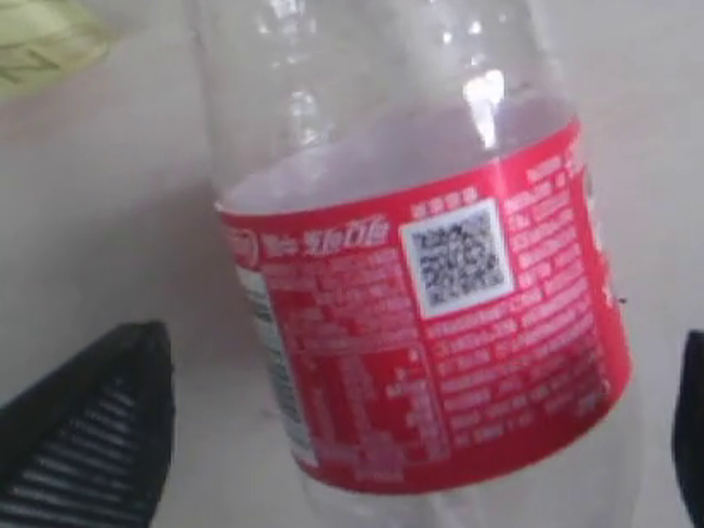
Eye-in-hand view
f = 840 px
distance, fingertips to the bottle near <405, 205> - 3 centimetres
